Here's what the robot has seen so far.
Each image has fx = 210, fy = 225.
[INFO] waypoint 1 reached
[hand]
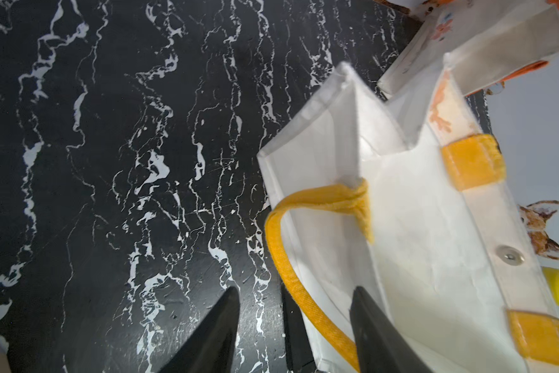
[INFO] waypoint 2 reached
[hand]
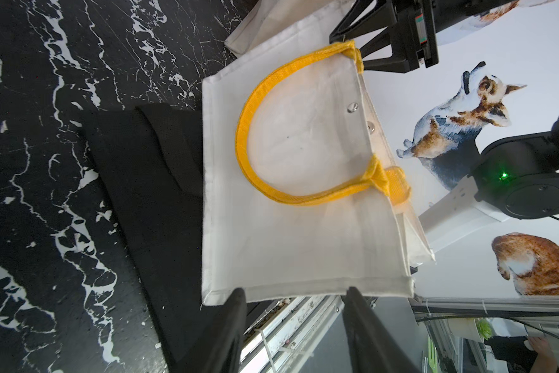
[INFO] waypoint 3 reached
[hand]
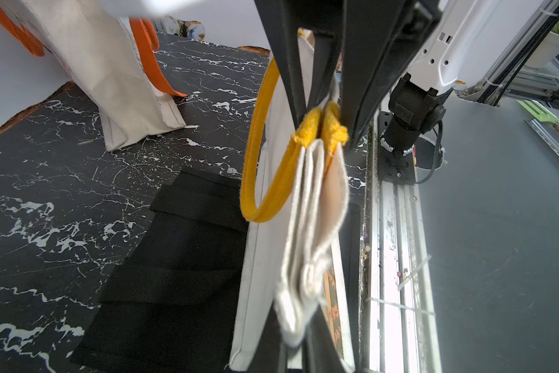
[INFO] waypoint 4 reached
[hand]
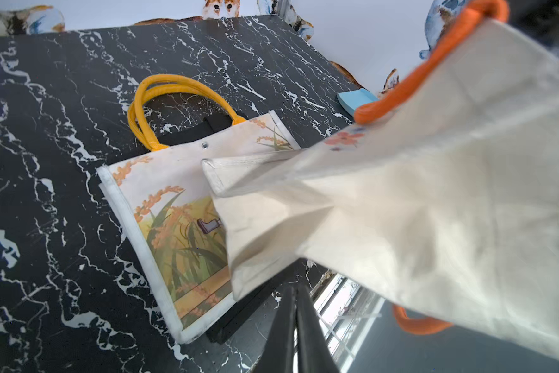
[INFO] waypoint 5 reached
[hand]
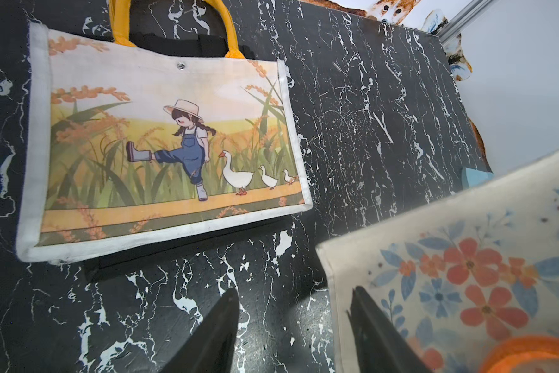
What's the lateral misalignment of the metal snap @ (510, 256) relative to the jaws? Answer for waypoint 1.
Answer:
177 mm right, roughly.
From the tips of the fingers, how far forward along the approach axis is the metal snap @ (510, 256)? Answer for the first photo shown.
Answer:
67 mm forward.
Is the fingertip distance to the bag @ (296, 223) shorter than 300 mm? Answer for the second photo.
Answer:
Yes.
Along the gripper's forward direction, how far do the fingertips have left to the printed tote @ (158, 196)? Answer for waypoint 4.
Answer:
205 mm ahead.
